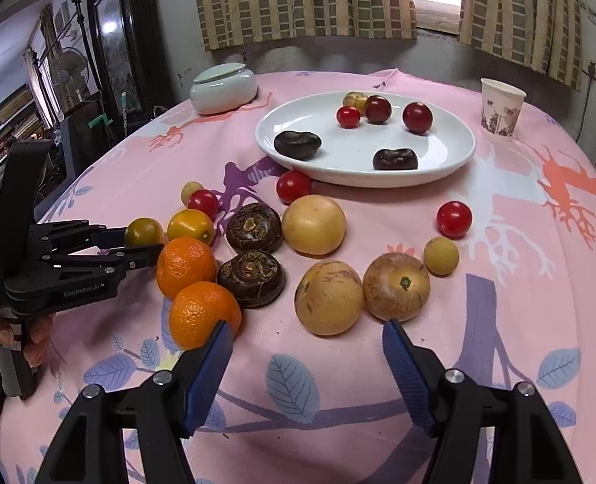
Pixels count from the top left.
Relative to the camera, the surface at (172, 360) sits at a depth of 15.0 cm.
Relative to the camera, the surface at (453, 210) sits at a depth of 17.8 cm.
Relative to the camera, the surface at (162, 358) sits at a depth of 15.2 cm.
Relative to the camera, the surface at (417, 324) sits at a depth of 14.4 cm.
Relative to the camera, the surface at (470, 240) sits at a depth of 18.0 cm.
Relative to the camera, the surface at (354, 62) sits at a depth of 86.6 cm.
